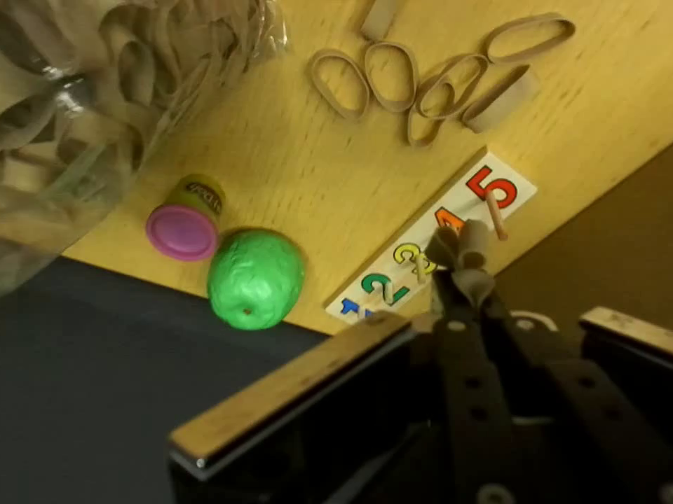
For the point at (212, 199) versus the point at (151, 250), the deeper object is the point at (151, 250).
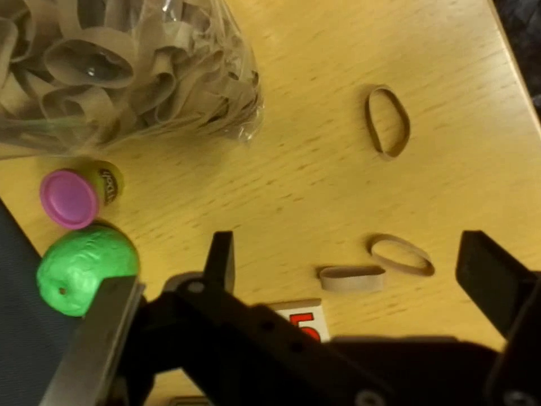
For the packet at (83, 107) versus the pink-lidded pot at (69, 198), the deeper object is the pink-lidded pot.
